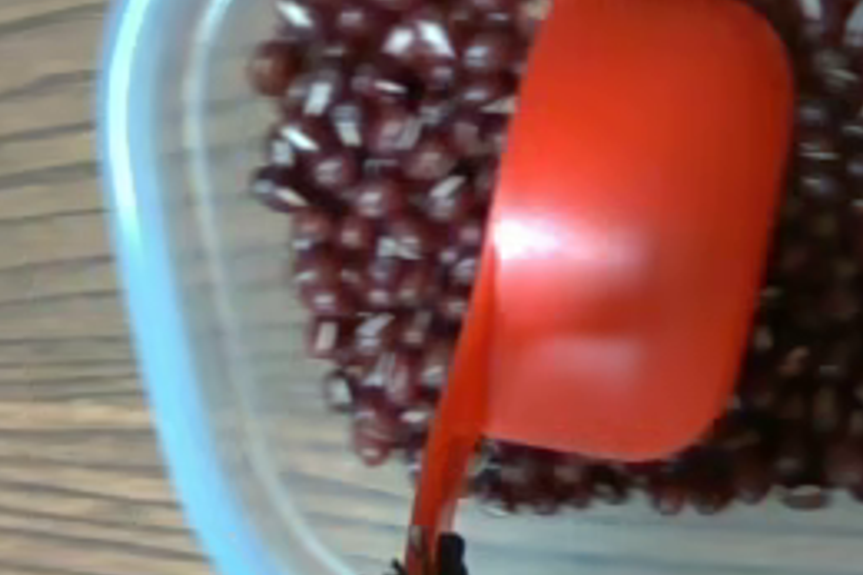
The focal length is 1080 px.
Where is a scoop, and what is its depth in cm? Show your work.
Position in the image: (652, 134)
Edges: (484, 263), (744, 332)
Size in the image = √((744 - 484)² + (332 - 263)²) = 269 px
True size ≈ 3.3 cm
Distance from the camera = focal length · true size / size in the image = 1080 · 3.3 / 269 = 13.2 cm
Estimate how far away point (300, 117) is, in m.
0.159
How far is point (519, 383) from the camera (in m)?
0.126
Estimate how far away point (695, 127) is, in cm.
12.4
